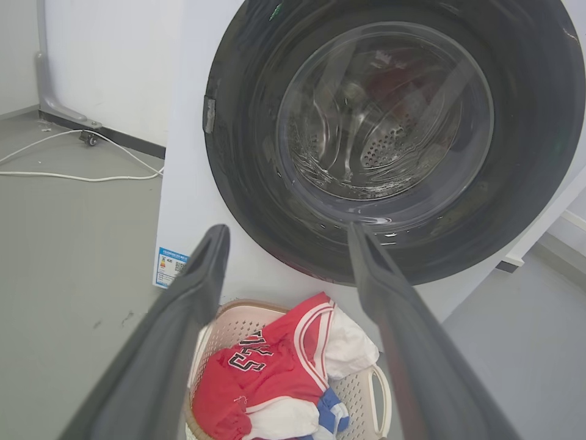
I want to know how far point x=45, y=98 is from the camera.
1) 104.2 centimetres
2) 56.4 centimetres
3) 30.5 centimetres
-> 1) 104.2 centimetres
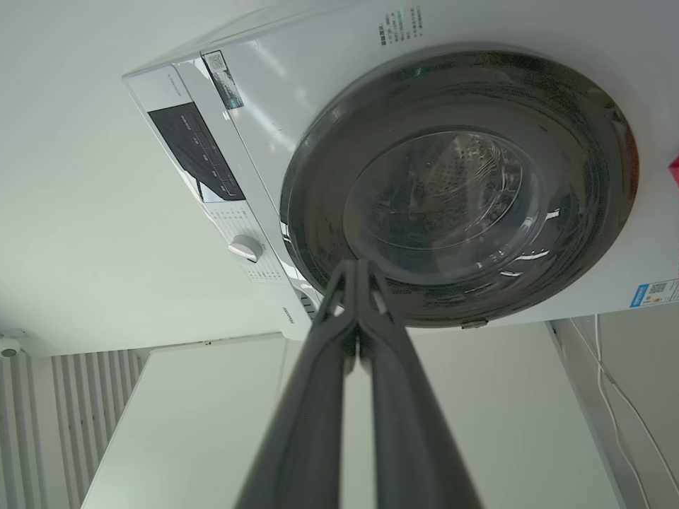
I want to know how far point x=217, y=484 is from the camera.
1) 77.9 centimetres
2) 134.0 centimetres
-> 2) 134.0 centimetres
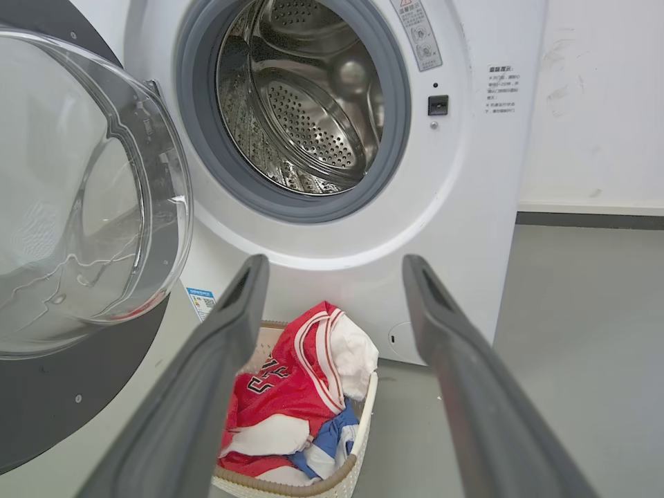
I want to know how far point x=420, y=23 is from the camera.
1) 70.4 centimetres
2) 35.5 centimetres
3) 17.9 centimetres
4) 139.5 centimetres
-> 2) 35.5 centimetres
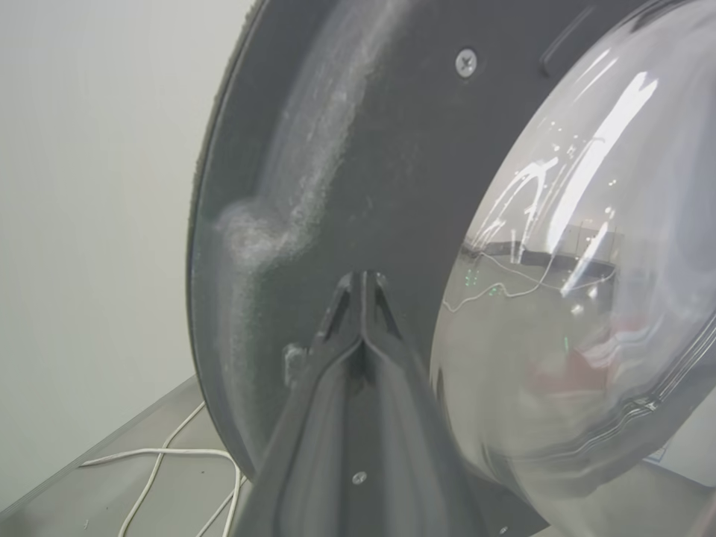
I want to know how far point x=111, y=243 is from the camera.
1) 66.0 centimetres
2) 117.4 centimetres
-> 1) 66.0 centimetres
